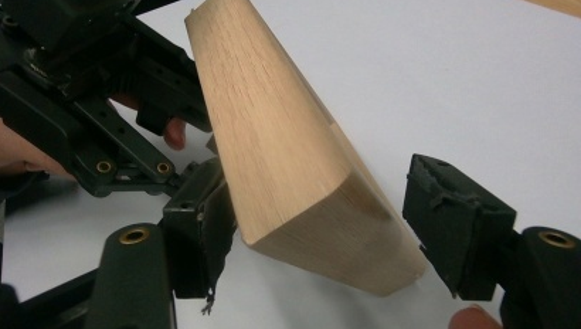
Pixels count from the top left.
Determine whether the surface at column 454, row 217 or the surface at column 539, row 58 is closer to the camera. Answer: Should be the surface at column 454, row 217.
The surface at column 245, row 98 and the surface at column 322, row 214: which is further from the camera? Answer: Looks like the surface at column 245, row 98.
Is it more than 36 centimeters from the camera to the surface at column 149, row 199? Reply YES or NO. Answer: NO
